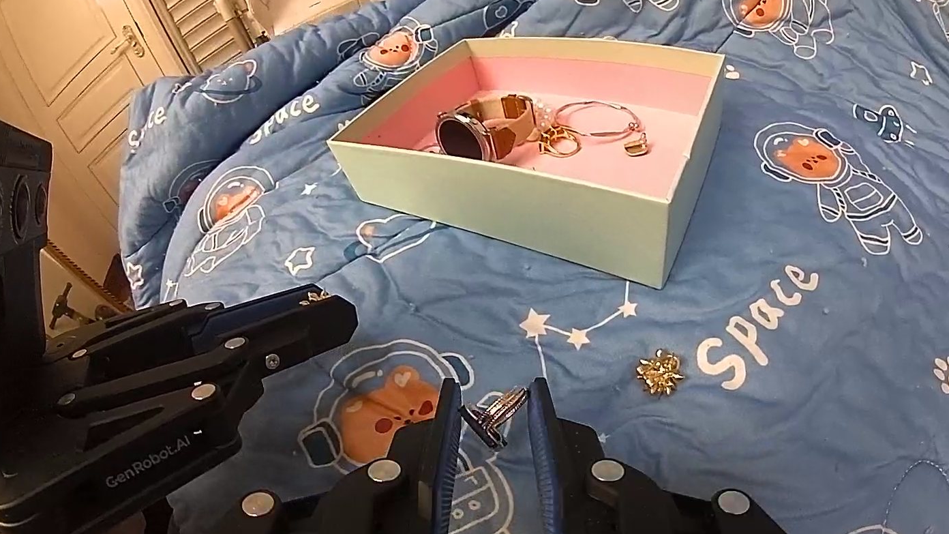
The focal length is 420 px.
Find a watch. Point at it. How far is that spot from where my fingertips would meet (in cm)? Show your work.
Where the fingertips would meet: pixel (495, 397), depth ≈ 12.9 cm
Watch: pixel (483, 129), depth ≈ 22.4 cm
Ahead = object depth − fingertip depth = 22.4 − 12.9 = 9.5 cm
Right of the fingertips ≈ -0.6 cm
Down from the fingertips ≈ -12.1 cm
Total distance = √(ahead² + right² + down²) = √(9.5² + (-0.6)² + (-12.1)²) = 15.4 cm
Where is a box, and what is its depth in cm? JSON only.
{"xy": [604, 209], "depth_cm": 15.2}
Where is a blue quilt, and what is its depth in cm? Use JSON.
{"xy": [847, 305], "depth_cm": 13.3}
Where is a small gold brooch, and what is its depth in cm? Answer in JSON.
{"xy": [657, 372], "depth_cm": 14.6}
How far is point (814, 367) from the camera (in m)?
0.125
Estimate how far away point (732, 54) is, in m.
0.265
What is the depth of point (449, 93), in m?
0.301
